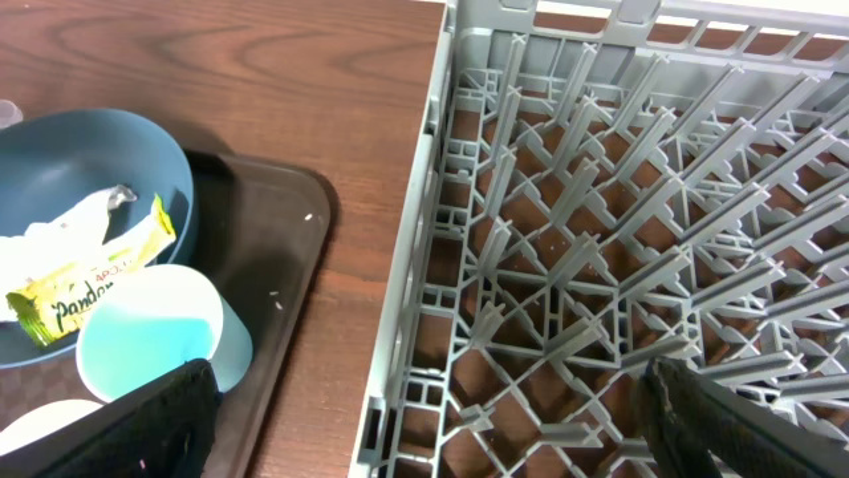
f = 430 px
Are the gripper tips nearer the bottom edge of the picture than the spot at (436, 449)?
no

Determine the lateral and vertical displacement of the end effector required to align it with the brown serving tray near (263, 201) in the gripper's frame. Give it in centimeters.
13.5 cm to the left, 5.3 cm down

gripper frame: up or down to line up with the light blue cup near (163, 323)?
down

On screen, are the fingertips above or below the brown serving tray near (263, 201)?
below

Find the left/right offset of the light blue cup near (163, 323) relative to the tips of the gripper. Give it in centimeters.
16.3 cm to the left

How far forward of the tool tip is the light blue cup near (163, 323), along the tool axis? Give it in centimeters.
about 15.0 cm

